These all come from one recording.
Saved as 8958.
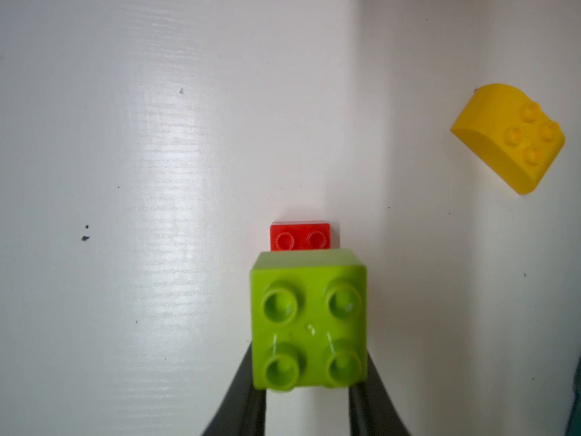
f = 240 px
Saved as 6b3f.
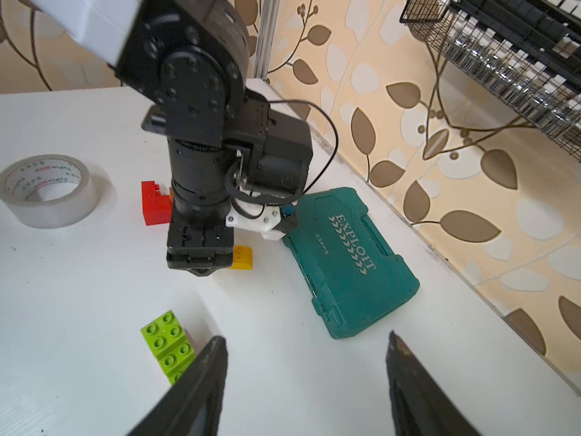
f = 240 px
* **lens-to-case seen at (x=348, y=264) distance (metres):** 0.42
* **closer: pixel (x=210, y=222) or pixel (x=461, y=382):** pixel (x=210, y=222)
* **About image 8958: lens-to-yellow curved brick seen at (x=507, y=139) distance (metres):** 0.13
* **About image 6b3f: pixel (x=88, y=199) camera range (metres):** 0.39
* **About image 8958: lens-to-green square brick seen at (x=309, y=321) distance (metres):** 0.07
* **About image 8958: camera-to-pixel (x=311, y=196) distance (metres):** 0.14
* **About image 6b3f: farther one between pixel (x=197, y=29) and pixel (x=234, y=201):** pixel (x=234, y=201)
